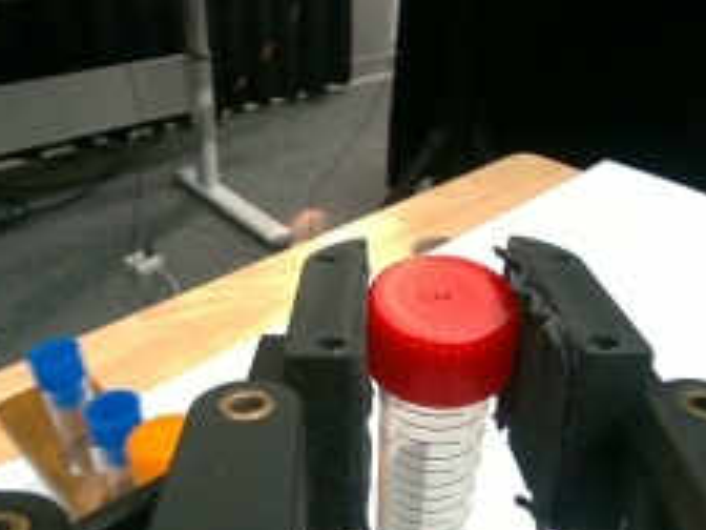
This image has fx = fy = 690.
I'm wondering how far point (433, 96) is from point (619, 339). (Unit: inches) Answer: About 63.0in.
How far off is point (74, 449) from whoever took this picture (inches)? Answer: 9.1in from the camera.
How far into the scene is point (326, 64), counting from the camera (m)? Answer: Close to 2.660m.
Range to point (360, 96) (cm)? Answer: I'd estimate 276.8cm.
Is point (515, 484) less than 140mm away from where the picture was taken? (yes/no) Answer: no
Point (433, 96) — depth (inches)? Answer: 63.6in or so.
